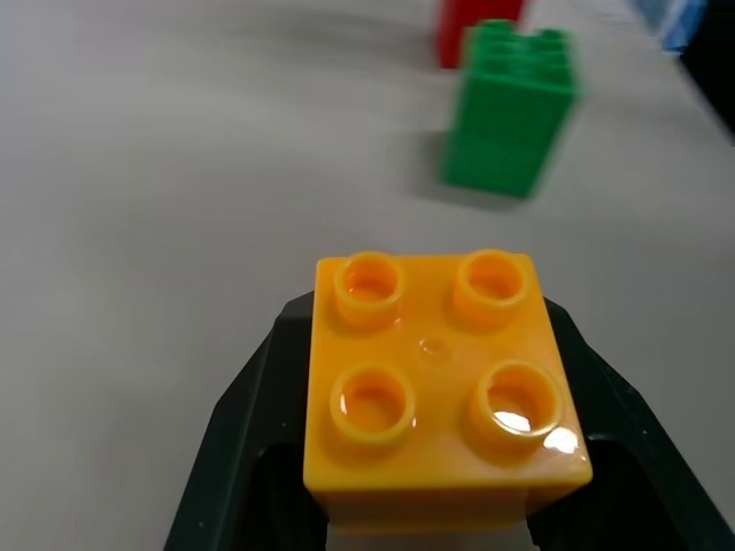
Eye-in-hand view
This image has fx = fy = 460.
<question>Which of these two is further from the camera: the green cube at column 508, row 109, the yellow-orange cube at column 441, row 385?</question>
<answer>green cube</answer>
